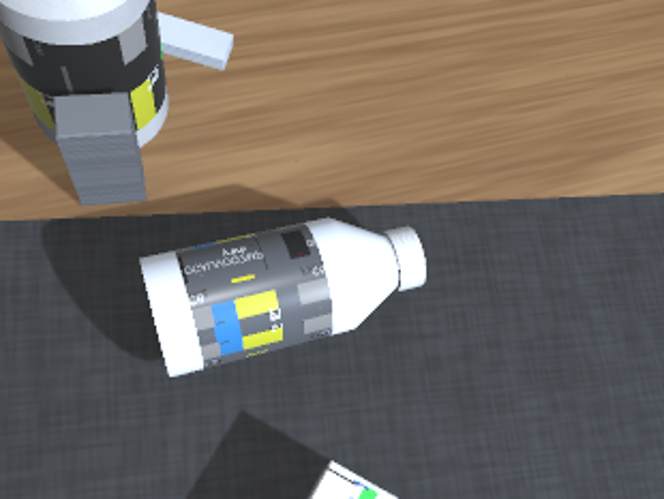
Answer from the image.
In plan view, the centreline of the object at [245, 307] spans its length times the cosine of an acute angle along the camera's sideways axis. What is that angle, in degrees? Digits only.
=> 17
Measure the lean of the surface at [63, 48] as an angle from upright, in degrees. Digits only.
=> 0
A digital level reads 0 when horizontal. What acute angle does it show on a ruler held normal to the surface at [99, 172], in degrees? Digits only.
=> 0
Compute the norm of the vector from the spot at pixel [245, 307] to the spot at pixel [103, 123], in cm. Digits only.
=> 10.0
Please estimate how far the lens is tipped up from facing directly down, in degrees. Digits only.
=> 25
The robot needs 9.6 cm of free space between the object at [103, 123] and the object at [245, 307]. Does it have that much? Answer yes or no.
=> No.
